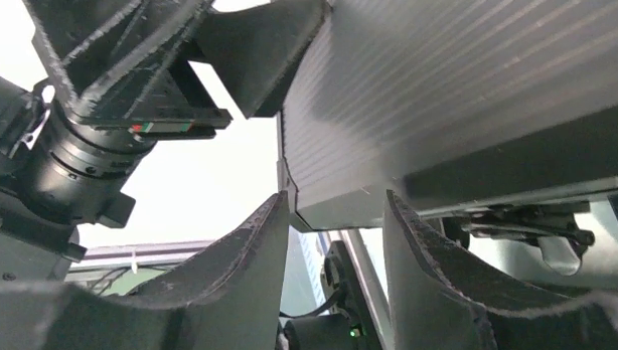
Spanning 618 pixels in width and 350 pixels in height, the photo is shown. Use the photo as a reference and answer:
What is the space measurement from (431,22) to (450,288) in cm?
8.8

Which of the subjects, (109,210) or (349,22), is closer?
(349,22)

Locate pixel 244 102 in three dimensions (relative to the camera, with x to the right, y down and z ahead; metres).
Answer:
(-0.036, -0.041, 0.246)

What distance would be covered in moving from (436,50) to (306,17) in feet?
0.350

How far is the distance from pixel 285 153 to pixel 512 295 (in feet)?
0.748

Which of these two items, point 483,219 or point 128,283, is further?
point 128,283

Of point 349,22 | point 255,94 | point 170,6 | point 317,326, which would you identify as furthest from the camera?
point 317,326

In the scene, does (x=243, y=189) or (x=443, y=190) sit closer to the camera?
(x=443, y=190)

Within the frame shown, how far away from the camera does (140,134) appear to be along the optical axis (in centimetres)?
21.0

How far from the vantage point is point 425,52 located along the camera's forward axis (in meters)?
0.132

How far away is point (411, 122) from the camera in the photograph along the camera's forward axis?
0.139 metres

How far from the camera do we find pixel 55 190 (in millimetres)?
263

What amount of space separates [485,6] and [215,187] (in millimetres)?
590

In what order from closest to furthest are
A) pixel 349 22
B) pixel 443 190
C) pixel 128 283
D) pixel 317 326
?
pixel 443 190, pixel 349 22, pixel 317 326, pixel 128 283

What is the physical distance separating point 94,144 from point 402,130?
17.9cm

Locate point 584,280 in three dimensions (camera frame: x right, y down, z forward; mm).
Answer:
(105, 40, 160)

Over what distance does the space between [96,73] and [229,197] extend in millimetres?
511

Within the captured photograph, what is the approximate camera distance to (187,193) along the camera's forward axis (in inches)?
25.92

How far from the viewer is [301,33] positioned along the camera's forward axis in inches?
8.67

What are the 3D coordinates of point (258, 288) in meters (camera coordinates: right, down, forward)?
(-0.010, 0.023, 0.089)

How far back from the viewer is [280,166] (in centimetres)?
28.9

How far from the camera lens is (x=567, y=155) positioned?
0.285ft

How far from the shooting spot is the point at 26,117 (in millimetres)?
255
